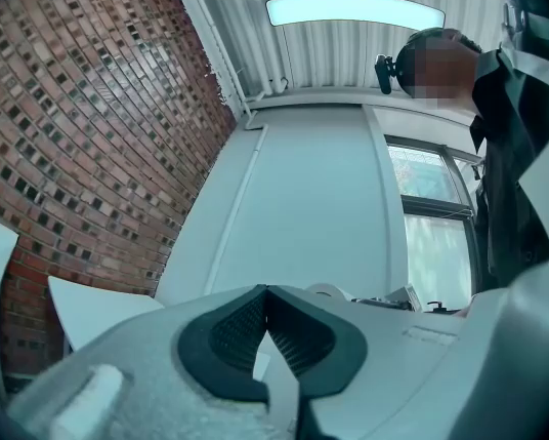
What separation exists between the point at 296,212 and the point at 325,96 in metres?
1.277

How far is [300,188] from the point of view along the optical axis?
37.67 inches

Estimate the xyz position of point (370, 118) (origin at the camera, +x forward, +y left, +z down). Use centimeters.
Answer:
(107.8, -85.1, -86.4)

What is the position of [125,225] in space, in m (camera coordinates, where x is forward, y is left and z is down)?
(0.606, 0.776, 0.040)

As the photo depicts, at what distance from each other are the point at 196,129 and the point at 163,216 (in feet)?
2.231

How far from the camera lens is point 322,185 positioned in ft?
3.076

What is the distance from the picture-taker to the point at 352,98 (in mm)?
1184

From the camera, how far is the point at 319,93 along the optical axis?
123.3 centimetres

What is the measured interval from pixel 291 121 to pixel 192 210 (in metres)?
1.200

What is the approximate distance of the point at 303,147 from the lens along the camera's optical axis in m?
1.119

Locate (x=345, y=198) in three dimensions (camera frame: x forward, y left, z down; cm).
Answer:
(86.6, -41.9, -12.3)

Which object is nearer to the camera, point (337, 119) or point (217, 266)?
point (217, 266)

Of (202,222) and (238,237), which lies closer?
(238,237)

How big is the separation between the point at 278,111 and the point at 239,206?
121.3 centimetres

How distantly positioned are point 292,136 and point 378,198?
829 mm

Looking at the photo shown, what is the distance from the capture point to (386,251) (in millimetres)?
687

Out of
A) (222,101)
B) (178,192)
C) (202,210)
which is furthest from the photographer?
(222,101)

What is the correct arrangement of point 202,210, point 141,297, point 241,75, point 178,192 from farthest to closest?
point 241,75 → point 202,210 → point 178,192 → point 141,297

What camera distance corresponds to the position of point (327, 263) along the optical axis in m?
0.737

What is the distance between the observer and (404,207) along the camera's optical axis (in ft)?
3.359

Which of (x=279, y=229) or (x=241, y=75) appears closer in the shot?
(x=279, y=229)

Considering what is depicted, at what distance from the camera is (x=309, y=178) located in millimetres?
975

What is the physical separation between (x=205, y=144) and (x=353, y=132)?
1.224 metres
